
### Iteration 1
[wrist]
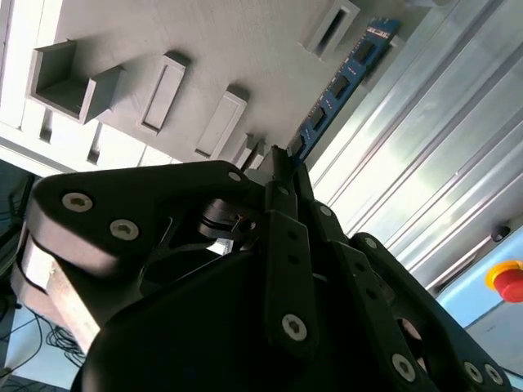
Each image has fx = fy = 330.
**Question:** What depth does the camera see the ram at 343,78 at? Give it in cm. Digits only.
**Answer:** 14.8

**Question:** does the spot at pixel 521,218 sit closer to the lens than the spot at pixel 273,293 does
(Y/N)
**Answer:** N

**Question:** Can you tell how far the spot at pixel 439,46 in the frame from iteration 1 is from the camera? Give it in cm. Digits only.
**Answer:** 22.1


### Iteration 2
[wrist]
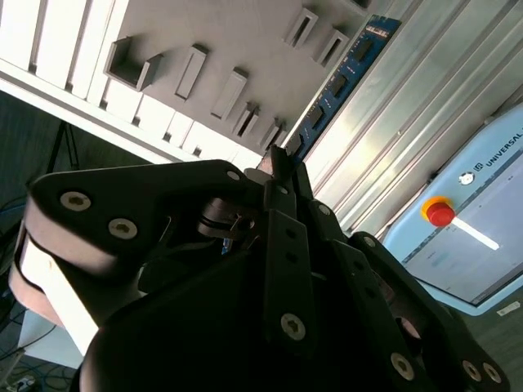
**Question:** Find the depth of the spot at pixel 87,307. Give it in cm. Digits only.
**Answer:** 6.6

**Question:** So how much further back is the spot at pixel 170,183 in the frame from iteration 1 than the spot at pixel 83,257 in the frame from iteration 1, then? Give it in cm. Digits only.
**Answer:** 2.8

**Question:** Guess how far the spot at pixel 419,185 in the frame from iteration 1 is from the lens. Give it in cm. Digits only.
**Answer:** 27.9

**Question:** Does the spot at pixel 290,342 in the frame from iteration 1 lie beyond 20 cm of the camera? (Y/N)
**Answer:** N

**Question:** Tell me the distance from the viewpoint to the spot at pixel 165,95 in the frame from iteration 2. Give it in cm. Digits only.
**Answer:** 35.8

